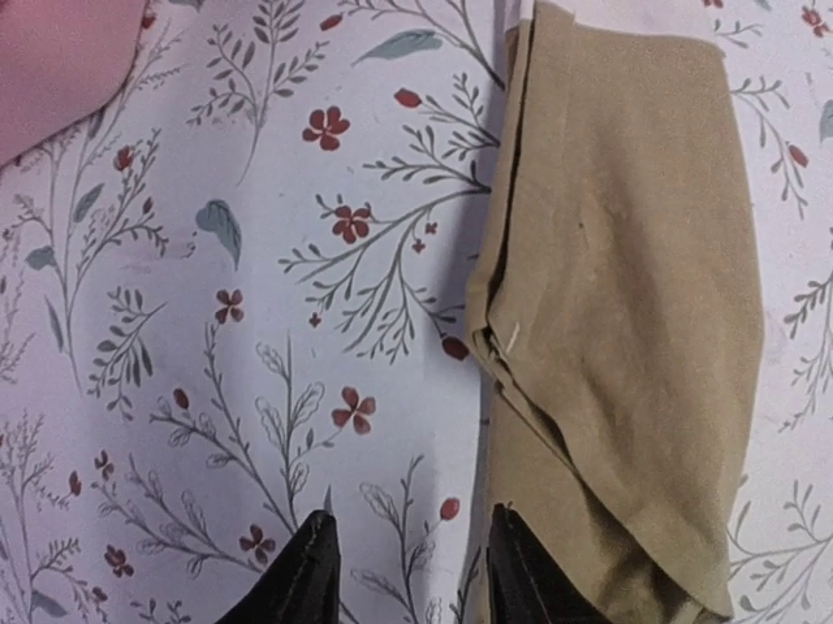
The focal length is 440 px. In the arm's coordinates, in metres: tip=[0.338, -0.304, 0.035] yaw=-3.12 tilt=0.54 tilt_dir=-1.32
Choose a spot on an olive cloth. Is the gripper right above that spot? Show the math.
Olive cloth: at (614, 319)
Going straight down, the gripper lands at: (429, 485)
Offset right in the image: about 0.053 m
Offset up in the image: about 0.050 m
Image right, in the arm's axes = (cos(yaw), sin(yaw)) = (cos(-3.12), sin(-3.12)) = (-1.000, -0.022)
Image up, in the arm's axes = (-sin(yaw), cos(yaw)) = (0.022, -1.000)
Move = offset right * image right + offset up * image up = 0.053 * (-1.000, -0.022) + 0.050 * (0.022, -1.000) = (-0.052, -0.051) m
New position = tip + move = (0.338, -0.304) + (-0.052, -0.051) = (0.286, -0.355) m
Distance to move = sqrt((-0.052)^2 + (-0.051)^2) = 0.073 m
Lined up (within 0.02 m)? 0.073 >= 0.02, so no
